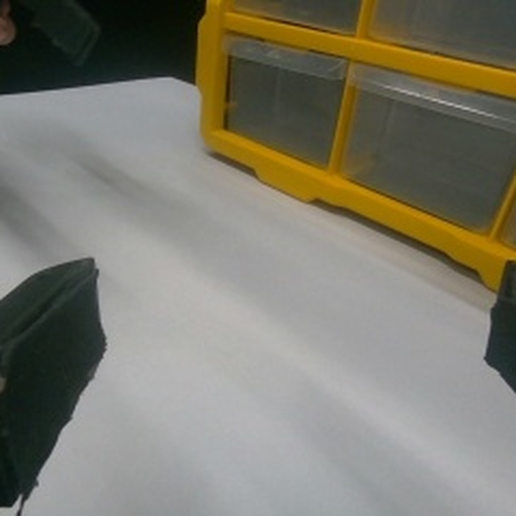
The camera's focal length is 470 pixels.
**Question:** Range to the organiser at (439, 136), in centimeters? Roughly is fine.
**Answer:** 29 cm.

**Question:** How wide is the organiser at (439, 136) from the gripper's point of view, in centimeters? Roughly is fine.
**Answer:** 11 cm.

